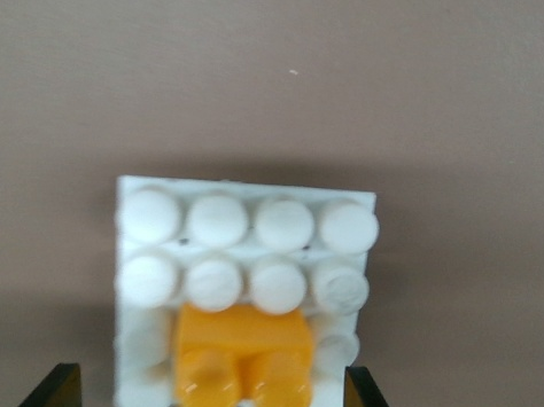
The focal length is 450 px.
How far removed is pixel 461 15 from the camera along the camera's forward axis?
0.723 feet

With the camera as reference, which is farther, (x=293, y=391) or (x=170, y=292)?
(x=170, y=292)

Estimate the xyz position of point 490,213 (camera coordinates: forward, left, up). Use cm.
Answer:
(24.7, -11.8, -0.6)

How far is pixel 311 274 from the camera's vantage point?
8.95 inches

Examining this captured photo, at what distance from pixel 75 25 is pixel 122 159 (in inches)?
2.54

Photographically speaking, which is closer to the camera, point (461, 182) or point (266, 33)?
point (266, 33)

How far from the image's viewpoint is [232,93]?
21.4cm

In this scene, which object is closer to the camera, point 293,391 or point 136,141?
point 293,391

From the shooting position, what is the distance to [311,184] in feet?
0.76

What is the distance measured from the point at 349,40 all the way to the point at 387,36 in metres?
0.02

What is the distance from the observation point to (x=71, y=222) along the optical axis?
21.8cm

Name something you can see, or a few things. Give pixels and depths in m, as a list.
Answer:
- yellow block [241, 362]: 0.198 m

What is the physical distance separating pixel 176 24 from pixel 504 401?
0.29 metres

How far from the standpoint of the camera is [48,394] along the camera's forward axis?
0.12m

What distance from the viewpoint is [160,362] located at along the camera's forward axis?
0.22 metres

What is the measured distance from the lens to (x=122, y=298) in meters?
0.21

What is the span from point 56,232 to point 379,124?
0.17 meters

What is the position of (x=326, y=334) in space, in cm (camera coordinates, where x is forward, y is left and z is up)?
(22.8, -2.7, -6.7)
